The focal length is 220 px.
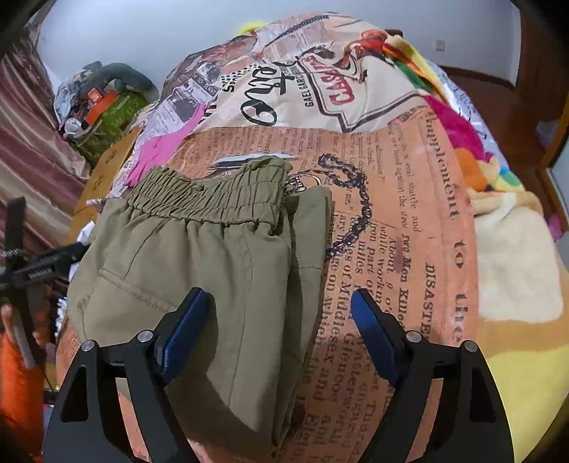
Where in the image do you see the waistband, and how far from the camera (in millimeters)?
(213, 196), 167 millimeters

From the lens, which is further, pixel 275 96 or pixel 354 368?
pixel 275 96

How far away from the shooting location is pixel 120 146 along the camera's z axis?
0.69m

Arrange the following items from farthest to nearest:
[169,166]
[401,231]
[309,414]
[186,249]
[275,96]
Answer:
[169,166] → [275,96] → [401,231] → [186,249] → [309,414]

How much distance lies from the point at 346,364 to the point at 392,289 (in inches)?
2.51

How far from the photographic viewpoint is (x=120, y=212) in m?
0.18

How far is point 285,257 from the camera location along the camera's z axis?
0.12 m

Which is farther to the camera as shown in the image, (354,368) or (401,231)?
(401,231)

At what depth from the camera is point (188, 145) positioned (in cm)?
32.4

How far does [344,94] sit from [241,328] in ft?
1.08

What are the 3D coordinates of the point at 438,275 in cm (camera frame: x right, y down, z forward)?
(12.7, 3.0, 13.8)

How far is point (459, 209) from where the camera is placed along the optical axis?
14.5 centimetres

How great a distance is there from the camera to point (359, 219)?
171 millimetres

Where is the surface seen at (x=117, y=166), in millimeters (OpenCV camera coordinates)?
(-569, -252, 597)

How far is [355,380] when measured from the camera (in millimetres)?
98

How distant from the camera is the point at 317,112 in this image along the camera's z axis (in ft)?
0.91

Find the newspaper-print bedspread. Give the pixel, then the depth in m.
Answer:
(408, 213), 0.180 m

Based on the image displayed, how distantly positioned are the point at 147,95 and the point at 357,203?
1.94 meters

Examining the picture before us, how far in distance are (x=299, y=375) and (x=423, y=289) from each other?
111 mm
